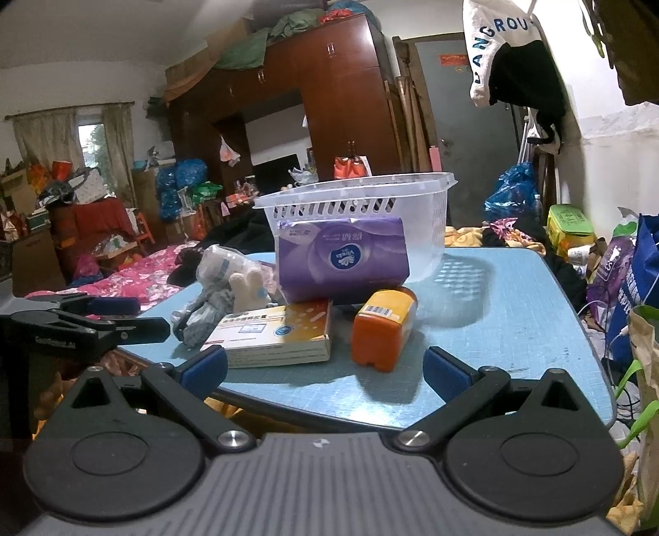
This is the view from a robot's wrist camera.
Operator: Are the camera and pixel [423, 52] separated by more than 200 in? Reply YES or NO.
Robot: NO
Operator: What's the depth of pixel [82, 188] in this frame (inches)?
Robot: 91 in
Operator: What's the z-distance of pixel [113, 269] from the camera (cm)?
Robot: 244 cm
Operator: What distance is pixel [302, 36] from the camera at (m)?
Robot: 2.25 m
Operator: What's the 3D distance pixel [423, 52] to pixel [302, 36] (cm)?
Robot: 114 cm
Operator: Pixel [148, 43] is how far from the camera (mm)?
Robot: 2555 mm
